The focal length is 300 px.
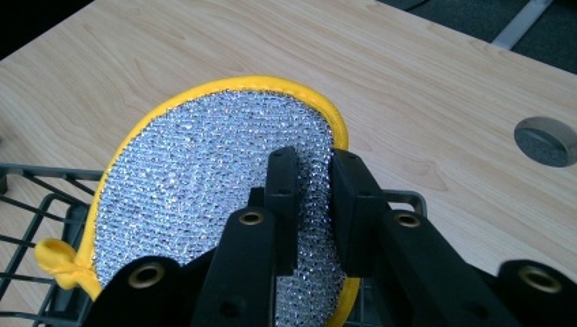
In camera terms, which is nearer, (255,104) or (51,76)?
(255,104)

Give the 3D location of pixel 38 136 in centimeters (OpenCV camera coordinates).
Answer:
(-26.1, -2.7, 30.7)

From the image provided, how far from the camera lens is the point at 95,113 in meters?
0.31

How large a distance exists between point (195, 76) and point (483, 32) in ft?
4.48

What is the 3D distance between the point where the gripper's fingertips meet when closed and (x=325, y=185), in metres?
0.01

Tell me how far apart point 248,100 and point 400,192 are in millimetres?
77

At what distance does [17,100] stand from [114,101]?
0.12 meters

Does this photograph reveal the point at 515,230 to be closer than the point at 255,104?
No

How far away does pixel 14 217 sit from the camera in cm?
26.7

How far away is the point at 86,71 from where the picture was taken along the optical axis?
345 mm

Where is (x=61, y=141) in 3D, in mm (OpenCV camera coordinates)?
(-232, -23, 301)

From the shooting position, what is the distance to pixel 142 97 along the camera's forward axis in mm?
316

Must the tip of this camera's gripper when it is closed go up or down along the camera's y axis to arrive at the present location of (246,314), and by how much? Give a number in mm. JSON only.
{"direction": "down", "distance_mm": 18}

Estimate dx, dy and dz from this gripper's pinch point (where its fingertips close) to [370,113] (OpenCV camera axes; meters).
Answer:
(0.069, -0.053, 0.165)

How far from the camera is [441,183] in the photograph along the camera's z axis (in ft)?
0.79

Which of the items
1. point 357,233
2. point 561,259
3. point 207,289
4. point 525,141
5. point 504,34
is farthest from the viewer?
point 504,34

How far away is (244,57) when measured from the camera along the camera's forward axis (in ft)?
1.08

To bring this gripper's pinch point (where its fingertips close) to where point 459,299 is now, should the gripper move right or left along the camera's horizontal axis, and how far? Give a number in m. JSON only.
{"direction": "right", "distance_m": 0.020}

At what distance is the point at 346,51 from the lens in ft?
1.05

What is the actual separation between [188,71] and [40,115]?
0.17m

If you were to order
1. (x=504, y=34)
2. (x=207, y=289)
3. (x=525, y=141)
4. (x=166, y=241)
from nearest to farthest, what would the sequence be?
1. (x=207, y=289)
2. (x=166, y=241)
3. (x=525, y=141)
4. (x=504, y=34)

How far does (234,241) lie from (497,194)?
24.3 cm

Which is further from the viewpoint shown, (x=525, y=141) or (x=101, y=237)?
(x=525, y=141)

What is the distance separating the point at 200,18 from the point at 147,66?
9.2 cm

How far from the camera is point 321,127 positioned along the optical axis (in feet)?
0.39

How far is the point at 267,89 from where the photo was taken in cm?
13.2

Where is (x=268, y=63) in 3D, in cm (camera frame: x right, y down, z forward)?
(-2.1, -10.8, 32.1)
